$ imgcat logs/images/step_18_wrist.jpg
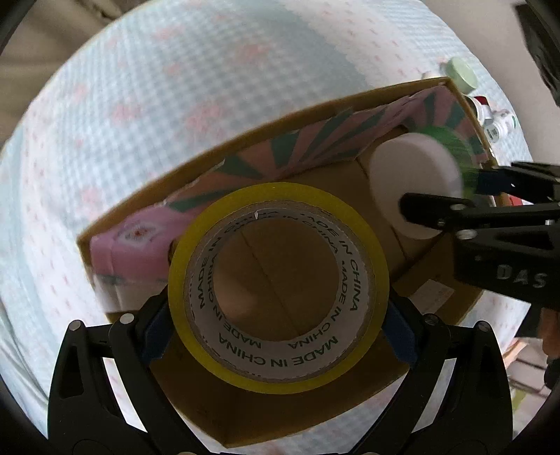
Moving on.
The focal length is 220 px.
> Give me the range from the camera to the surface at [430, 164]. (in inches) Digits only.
3.6
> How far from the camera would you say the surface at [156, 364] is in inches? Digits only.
3.7
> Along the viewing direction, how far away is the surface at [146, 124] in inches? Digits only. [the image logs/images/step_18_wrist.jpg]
7.4
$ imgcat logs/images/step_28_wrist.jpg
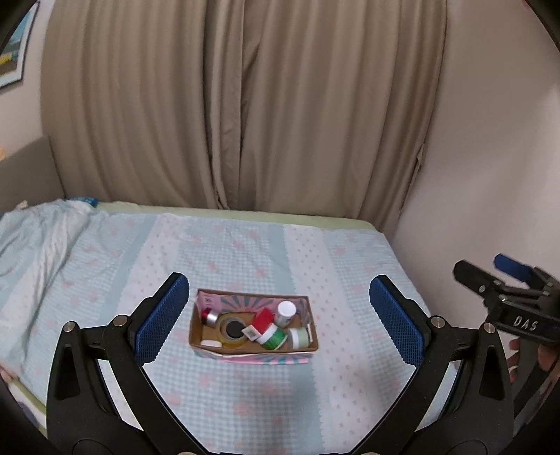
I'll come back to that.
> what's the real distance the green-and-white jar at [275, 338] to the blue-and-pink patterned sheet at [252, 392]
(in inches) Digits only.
6.5
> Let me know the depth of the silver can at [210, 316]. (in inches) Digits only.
20.5
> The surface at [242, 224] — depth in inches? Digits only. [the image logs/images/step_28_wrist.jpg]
36.3
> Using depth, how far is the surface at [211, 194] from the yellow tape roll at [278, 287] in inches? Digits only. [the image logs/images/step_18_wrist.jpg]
4.0
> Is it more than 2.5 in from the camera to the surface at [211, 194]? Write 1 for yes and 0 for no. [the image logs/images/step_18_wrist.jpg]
1
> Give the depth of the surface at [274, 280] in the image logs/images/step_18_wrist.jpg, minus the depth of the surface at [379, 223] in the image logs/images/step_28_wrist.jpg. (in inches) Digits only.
-38.8
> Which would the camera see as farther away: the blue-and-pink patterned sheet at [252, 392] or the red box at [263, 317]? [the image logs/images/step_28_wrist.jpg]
red box
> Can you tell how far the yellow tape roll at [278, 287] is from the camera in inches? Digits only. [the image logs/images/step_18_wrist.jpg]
7.1
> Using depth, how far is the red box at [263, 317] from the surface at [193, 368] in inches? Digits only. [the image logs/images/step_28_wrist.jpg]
9.6
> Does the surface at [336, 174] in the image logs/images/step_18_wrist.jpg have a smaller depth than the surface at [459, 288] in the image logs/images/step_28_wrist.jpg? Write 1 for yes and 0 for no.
1
